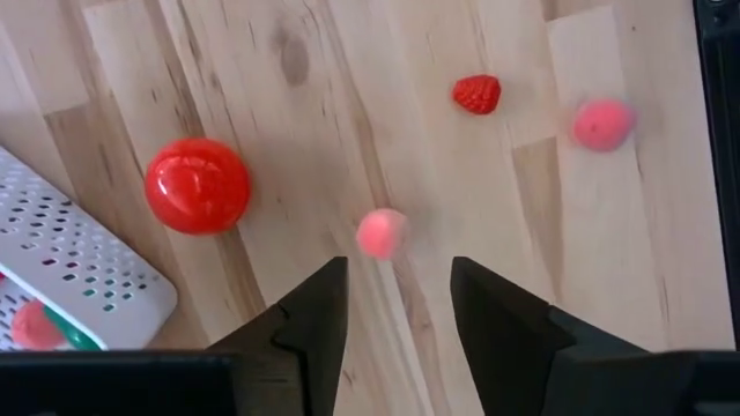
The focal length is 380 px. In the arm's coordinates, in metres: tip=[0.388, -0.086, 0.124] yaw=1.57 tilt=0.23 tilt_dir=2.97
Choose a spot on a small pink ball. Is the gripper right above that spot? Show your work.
Small pink ball: pixel (382, 229)
Spot straight below the gripper: (383, 221)
Offset right in the image ≈ 0.000 m
Offset up in the image ≈ -0.004 m
Image right, in the arm's axes = (cos(yaw), sin(yaw)) = (cos(1.57), sin(1.57)) = (0.001, 1.000)
Image up, in the arm's axes = (-sin(yaw), cos(yaw)) = (-1.000, 0.001)
Move = offset right * image right + offset up * image up = 0.000 * (0.001, 1.000) + (-0.004) * (-1.000, 0.001) = (0.004, 0.000) m
Goal = tip + move = (0.388, -0.086) + (0.004, 0.000) = (0.392, -0.086) m
Length of the move = sqrt(0.004^2 + 0.000^2) = 0.004 m
Lined up (within 0.02 m)? 0.004 < 0.02, so yes
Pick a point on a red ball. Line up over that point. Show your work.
Red ball: pixel (199, 191)
Spot straight below the gripper: (383, 221)
Offset right in the image ≈ -0.097 m
Offset up in the image ≈ 0.020 m
Image right, in the arm's axes = (cos(yaw), sin(yaw)) = (cos(1.57), sin(1.57)) = (0.001, 1.000)
Image up, in the arm's axes = (-sin(yaw), cos(yaw)) = (-1.000, 0.001)
Move = offset right * image right + offset up * image up = -0.097 * (0.001, 1.000) + 0.020 * (-1.000, 0.001) = (-0.020, -0.097) m
Goal = tip + move = (0.388, -0.086) + (-0.020, -0.097) = (0.368, -0.183) m
Length of the move = sqrt((-0.020)^2 + (-0.097)^2) = 0.099 m
Already lined up (within 0.02 m)? 0.099 >= 0.02, so no
